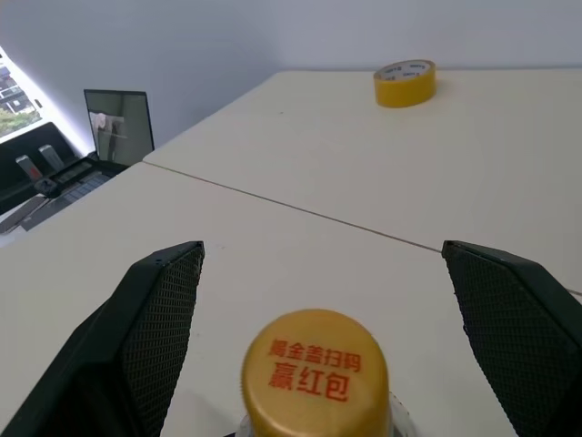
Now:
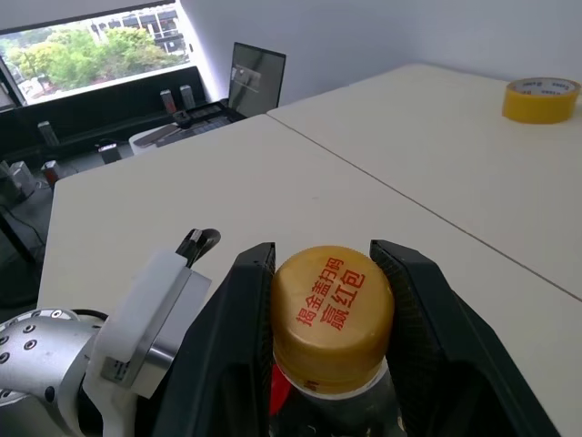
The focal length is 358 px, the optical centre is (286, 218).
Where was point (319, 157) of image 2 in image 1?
[214, 195]
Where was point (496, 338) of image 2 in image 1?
on the gripper
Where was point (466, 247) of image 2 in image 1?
[394, 252]
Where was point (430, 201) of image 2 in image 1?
[343, 212]
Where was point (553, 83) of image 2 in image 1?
[410, 65]
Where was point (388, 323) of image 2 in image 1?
on the gripper
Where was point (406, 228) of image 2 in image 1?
[328, 250]
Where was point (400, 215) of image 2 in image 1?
[318, 237]
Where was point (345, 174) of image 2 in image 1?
[247, 207]
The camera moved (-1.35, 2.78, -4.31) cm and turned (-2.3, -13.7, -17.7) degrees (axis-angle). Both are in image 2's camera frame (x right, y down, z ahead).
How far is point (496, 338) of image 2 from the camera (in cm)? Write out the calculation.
In image 1: it moves with the camera, so can't triangulate
Depth ≈ 6.3 cm
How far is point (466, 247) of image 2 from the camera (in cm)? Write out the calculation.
In image 1: (394, 252)
Lens distortion: small
Corrected for the turn = (394, 252) rotated by (2.3, 13.7, 17.7) degrees = (479, 289)
Parallax in y = 289 - 247 = 42 px
Pixels from centre = 289 - 218 = 71 px
Depth = (focal length · move down - pixels from centre · move ahead) / parallax = (358 · 2.78 - 71 · (-4.31)) / 42 = (995.24 - (-306.01)) / 42 = 1301.25 / 42 = 31.0 cm
